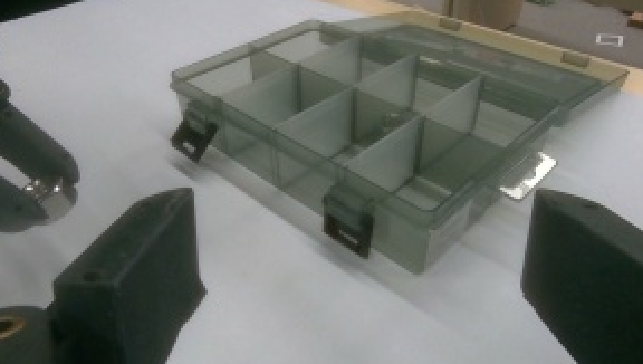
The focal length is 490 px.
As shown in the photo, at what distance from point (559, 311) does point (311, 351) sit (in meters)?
0.128

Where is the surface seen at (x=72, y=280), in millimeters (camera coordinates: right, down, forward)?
(-33, 13, 63)

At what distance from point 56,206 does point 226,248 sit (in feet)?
0.260

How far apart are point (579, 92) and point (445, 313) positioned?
0.218 metres

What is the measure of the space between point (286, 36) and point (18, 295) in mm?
242

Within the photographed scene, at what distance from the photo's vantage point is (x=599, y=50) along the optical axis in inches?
79.35

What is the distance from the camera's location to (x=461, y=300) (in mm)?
217

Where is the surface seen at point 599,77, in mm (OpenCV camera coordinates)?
(213, -80, 372)

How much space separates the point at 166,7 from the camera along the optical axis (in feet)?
1.710

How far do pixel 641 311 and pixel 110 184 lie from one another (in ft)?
0.908

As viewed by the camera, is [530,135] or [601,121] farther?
[601,121]

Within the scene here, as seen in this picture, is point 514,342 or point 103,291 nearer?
point 103,291

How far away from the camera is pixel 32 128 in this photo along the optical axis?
20.6 centimetres

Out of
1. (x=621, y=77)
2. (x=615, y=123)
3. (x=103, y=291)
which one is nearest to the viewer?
(x=103, y=291)

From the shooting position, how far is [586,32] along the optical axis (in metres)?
2.151

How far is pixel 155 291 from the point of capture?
74 mm

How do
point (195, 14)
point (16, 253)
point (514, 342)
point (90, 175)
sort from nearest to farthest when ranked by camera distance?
1. point (514, 342)
2. point (16, 253)
3. point (90, 175)
4. point (195, 14)

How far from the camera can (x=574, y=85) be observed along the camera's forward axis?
357 millimetres

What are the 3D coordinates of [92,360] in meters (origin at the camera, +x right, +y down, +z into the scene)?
(-0.031, 0.024, 0.064)

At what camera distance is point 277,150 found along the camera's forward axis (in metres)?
0.256

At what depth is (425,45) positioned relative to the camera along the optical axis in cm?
42.5

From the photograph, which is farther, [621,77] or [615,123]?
[621,77]

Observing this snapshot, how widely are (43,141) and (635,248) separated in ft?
0.708
